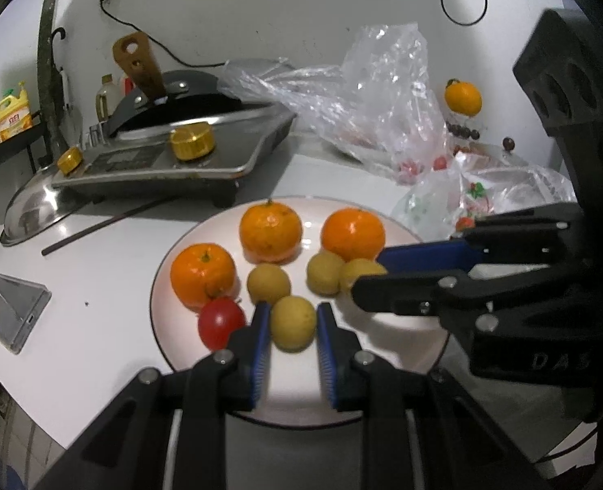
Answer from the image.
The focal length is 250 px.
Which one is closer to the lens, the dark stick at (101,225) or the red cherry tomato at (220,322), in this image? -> That's the red cherry tomato.
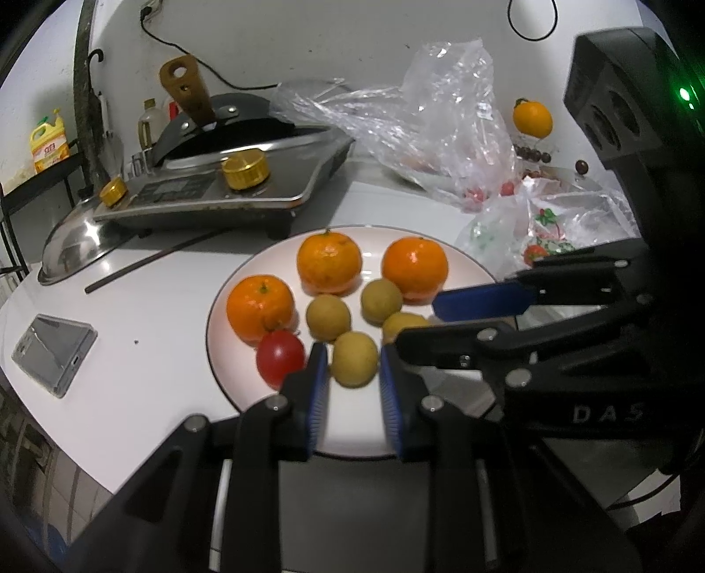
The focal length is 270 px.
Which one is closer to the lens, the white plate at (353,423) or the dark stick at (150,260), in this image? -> That's the white plate.
